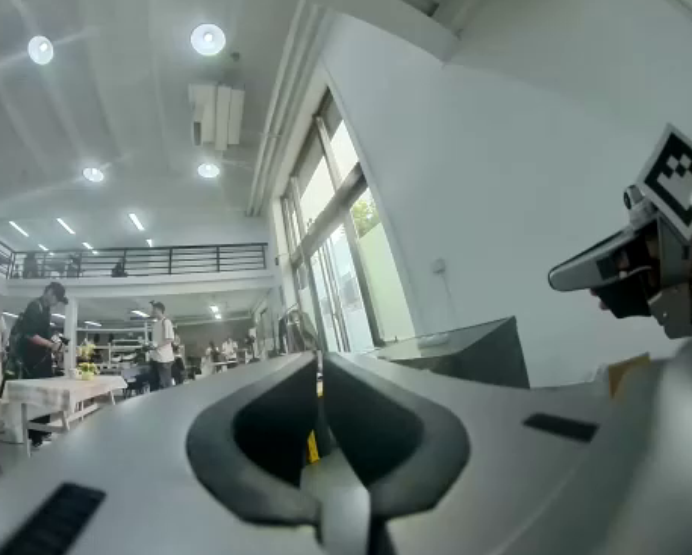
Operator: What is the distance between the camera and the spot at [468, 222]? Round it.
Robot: 1.3 m
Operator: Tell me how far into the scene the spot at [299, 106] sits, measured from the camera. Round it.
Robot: 3.3 m
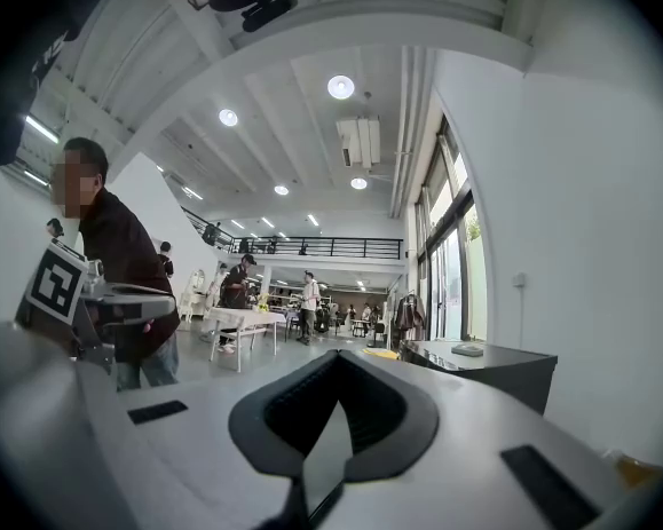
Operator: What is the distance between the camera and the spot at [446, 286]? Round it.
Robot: 2.7 m
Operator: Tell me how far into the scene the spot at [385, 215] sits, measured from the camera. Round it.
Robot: 6.3 m
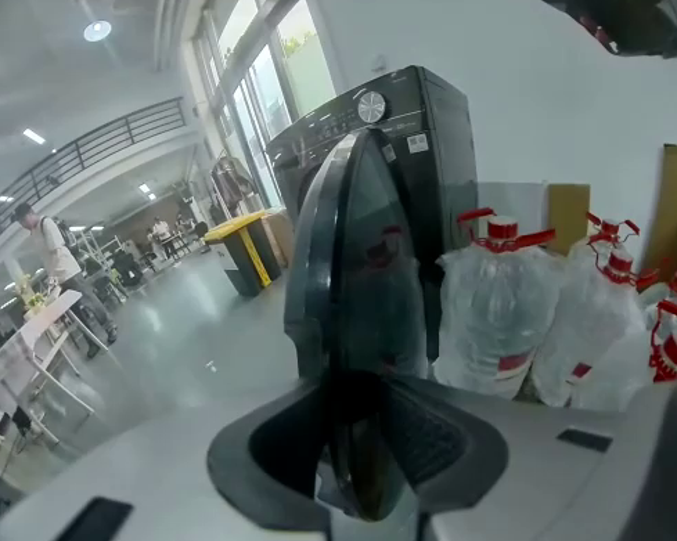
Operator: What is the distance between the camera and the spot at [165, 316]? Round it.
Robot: 1.8 m
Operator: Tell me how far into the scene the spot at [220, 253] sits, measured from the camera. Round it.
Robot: 1.4 m
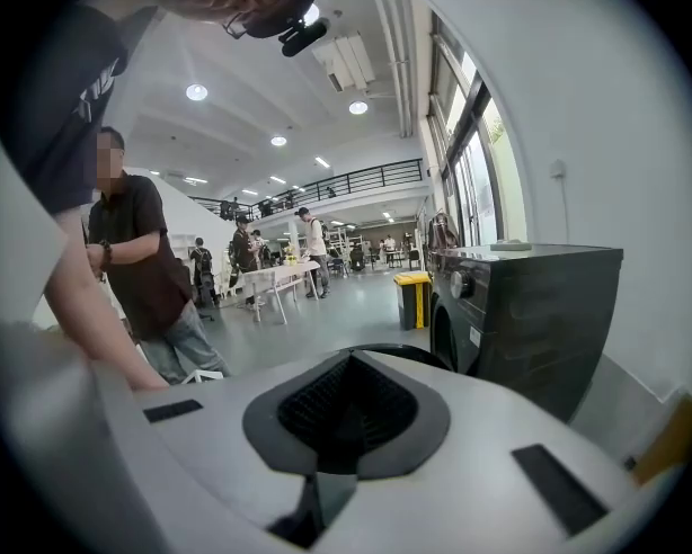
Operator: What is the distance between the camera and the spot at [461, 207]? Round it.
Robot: 2.9 m
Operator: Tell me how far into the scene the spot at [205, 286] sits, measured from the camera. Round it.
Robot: 3.6 m
